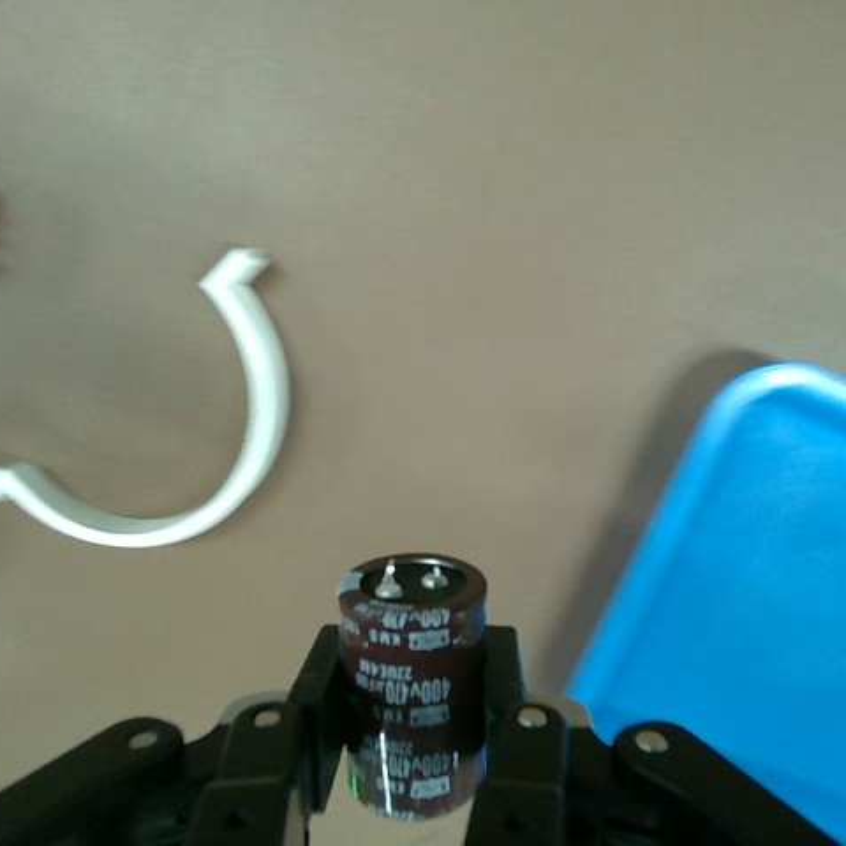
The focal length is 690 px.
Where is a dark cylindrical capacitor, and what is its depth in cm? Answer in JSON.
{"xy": [411, 630], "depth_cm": 12.2}
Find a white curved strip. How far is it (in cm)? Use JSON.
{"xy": [20, 483], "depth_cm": 35.2}
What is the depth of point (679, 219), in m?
0.331
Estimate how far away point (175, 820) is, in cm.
10.6
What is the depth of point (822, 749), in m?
0.387
